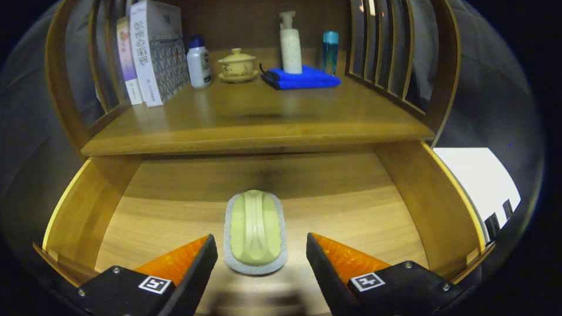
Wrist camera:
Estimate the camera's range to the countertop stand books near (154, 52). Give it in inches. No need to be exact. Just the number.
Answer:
9
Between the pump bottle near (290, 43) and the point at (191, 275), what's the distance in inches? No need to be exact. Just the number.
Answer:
18
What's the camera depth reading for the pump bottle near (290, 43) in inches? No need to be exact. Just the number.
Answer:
13
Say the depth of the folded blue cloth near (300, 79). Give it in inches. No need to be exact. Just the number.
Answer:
13
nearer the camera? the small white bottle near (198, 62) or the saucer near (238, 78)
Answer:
small white bottle
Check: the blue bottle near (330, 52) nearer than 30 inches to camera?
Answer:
yes
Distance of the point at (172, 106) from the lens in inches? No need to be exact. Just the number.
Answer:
11
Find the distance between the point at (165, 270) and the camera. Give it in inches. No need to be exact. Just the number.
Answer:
3
